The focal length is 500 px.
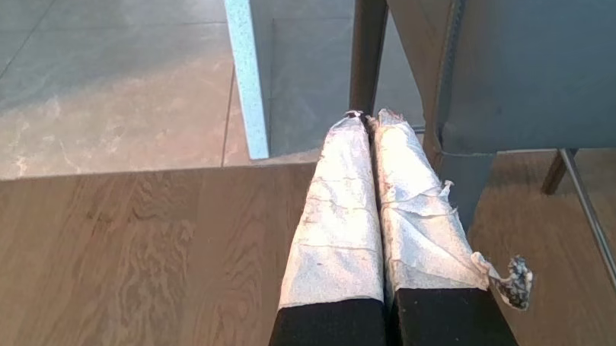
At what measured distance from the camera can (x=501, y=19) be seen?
231mm

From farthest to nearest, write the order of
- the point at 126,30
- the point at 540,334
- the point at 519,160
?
1. the point at 126,30
2. the point at 519,160
3. the point at 540,334

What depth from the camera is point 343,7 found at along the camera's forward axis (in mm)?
1467

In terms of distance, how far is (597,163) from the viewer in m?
1.004

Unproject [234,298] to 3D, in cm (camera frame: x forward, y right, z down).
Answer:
(81.9, -11.9, 20.6)

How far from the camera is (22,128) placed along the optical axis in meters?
1.103

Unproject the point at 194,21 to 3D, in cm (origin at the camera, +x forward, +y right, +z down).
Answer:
(141.3, -32.5, -43.4)

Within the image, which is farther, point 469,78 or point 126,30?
point 126,30

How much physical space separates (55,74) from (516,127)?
4.062 feet

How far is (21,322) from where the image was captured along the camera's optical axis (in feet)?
2.623

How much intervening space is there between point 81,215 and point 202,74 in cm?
47.1

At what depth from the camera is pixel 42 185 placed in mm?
987

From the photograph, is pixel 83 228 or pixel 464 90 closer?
pixel 464 90

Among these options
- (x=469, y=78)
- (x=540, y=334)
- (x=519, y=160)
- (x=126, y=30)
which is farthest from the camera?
(x=126, y=30)

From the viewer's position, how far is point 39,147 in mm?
1058

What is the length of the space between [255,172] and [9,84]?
2.271ft

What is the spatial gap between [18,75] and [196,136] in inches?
21.31

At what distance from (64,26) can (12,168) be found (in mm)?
565

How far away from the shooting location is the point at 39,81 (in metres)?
1.223

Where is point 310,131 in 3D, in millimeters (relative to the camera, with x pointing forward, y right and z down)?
(1094, 5, -93)

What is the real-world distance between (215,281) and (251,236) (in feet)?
0.351

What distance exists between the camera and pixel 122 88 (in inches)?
47.14

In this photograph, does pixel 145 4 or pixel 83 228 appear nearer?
pixel 83 228
